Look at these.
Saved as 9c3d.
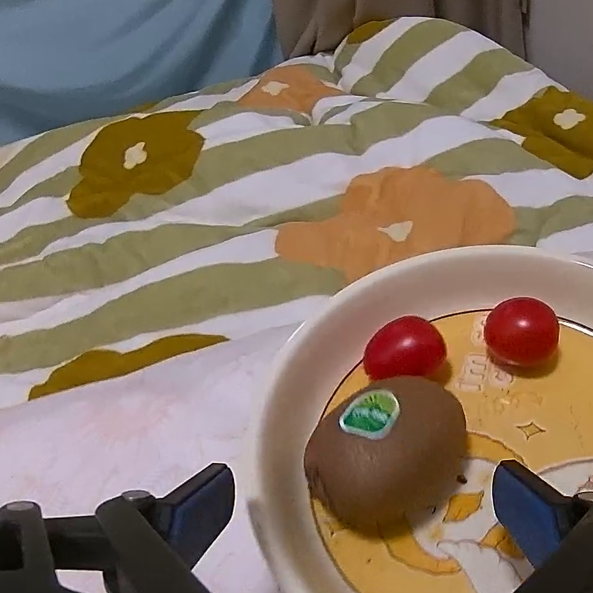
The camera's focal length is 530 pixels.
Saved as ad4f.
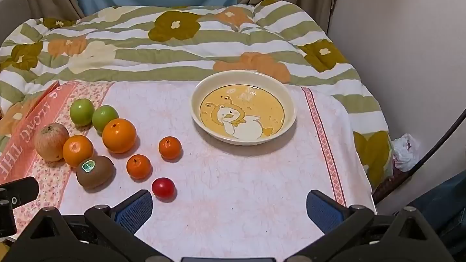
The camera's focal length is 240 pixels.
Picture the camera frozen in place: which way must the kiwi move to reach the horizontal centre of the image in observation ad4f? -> right
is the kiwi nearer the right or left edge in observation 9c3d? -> right
